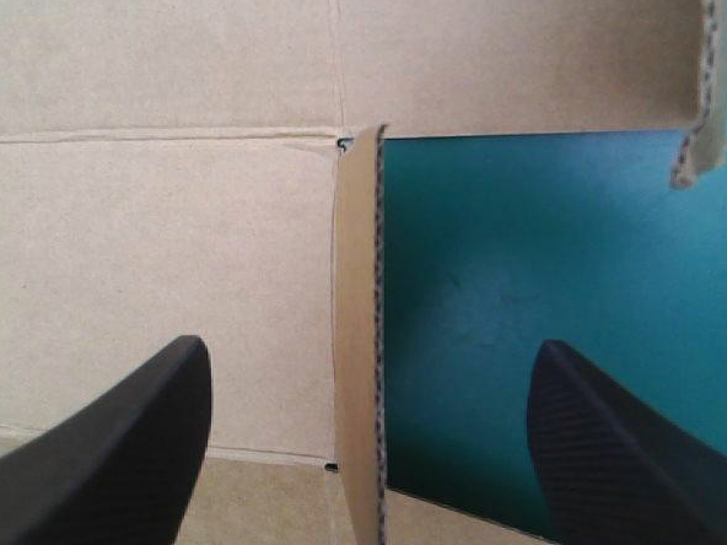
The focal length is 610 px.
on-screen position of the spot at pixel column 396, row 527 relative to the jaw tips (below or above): Below.
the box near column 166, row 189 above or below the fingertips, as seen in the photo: Above.
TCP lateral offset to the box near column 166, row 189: Left by 7 cm.
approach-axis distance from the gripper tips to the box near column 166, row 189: 9 cm.
